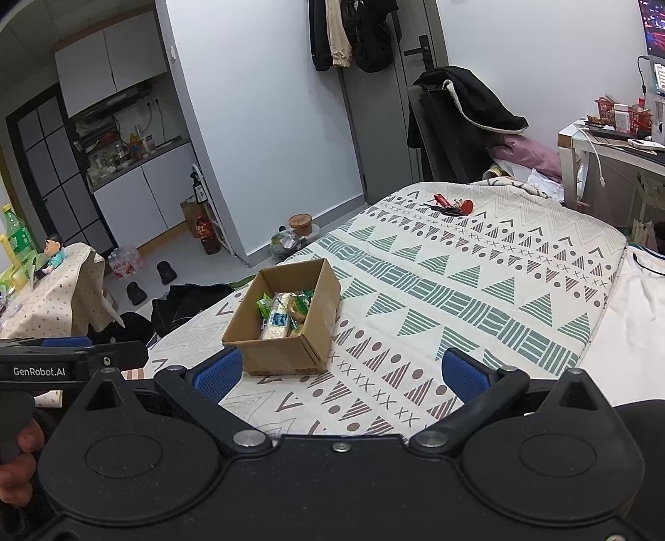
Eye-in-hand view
1. check: width of the cardboard box seen at 303,353 < 12 cm?
Nope
2. Which one's further back, the patterned cloth seen at 511,282 or the cardboard box seen at 303,353?
The patterned cloth
